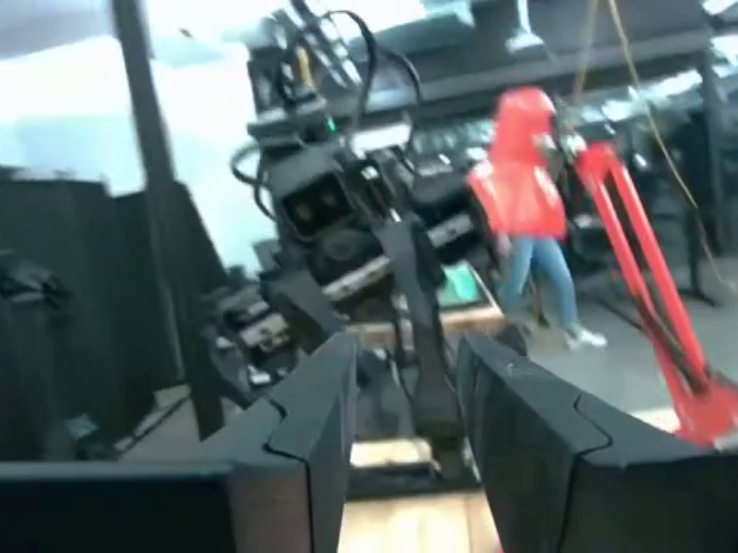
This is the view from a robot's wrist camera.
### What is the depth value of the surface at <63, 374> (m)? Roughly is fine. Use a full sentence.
Relative to the camera, the surface at <63, 374> sits at a depth of 2.79 m.

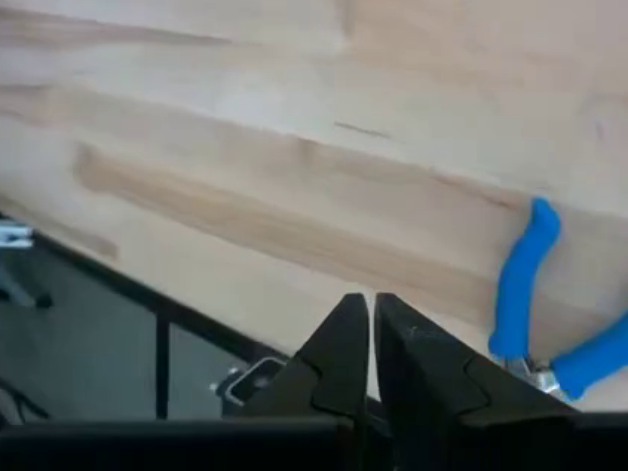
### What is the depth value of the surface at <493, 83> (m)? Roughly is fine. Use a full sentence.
Relative to the camera, the surface at <493, 83> sits at a depth of 0.21 m.

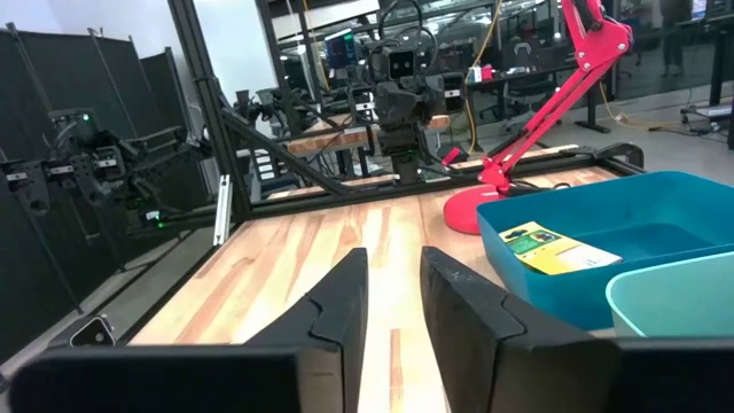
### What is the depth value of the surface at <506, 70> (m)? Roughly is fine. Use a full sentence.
Relative to the camera, the surface at <506, 70> sits at a depth of 4.27 m.

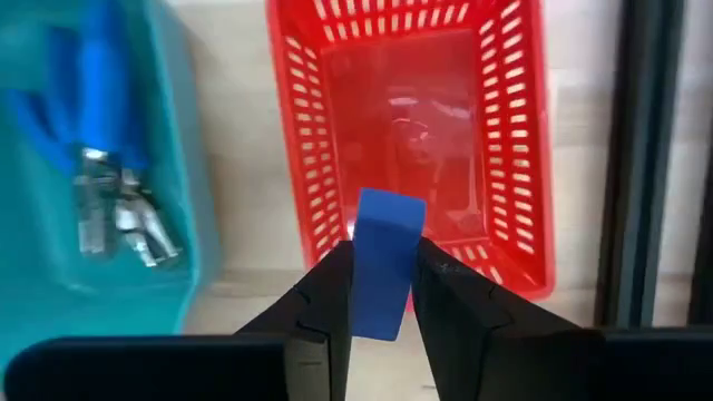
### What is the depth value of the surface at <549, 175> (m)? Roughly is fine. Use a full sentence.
Relative to the camera, the surface at <549, 175> sits at a depth of 0.16 m.

